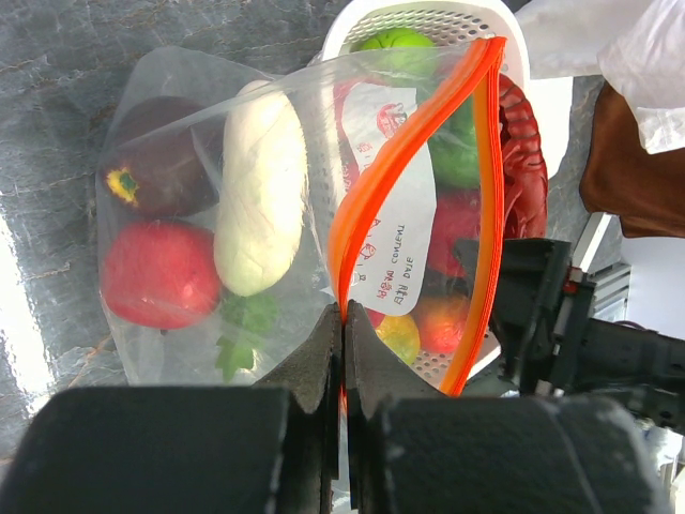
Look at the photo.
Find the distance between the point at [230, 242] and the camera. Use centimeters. 25.5 centimeters
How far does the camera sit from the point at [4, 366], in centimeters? 28.0 centimeters
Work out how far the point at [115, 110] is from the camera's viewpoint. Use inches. 11.4 inches
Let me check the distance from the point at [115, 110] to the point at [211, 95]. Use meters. 0.070 meters
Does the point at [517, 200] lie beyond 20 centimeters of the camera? yep
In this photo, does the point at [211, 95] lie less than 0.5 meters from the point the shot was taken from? yep
